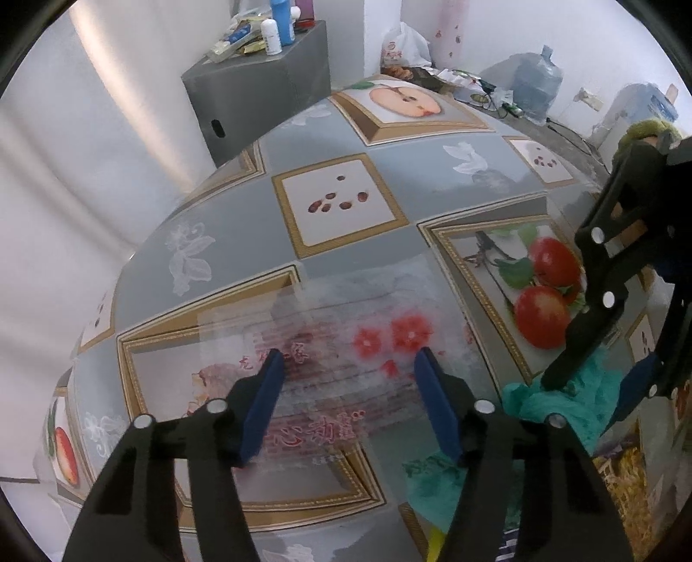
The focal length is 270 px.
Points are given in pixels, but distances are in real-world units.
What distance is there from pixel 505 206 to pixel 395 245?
9.3 cm

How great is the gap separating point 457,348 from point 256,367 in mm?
102

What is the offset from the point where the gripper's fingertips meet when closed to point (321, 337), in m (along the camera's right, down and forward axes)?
(-0.012, -0.013, 0.000)

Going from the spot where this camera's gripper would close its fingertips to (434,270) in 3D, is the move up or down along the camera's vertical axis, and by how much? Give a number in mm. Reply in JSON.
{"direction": "up", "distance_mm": 47}

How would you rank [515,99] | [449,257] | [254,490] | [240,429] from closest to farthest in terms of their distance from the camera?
1. [240,429]
2. [254,490]
3. [449,257]
4. [515,99]

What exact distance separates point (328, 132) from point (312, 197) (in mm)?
71

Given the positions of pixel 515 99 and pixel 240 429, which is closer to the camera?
pixel 240 429

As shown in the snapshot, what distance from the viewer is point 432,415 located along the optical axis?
8.8 centimetres

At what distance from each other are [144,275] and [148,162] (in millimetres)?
661

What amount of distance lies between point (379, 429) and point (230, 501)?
8.5cm

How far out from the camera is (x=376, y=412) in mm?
118

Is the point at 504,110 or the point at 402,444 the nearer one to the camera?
the point at 402,444

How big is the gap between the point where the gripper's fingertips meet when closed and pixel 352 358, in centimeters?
0.6

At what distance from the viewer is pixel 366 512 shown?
99 millimetres

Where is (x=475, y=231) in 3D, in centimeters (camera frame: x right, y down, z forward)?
(8.0, -3.9, 15.1)

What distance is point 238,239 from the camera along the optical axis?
0.152 m

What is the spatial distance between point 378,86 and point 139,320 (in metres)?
0.294

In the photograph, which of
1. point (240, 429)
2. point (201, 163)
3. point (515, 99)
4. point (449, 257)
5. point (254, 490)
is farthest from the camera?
point (515, 99)

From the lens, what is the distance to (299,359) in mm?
127

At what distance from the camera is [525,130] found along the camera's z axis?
0.905 metres

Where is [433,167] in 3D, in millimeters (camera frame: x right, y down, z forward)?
(62, -91, 170)

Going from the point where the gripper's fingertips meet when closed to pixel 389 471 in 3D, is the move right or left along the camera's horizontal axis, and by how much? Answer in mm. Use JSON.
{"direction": "right", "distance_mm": 21}

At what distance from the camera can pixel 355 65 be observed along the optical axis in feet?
2.816

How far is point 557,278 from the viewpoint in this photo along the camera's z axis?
13.9 centimetres

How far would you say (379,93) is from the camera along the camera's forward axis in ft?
0.679

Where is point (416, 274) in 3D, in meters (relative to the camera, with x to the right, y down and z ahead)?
(0.038, -0.010, 0.141)

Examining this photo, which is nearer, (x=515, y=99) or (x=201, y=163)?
(x=201, y=163)
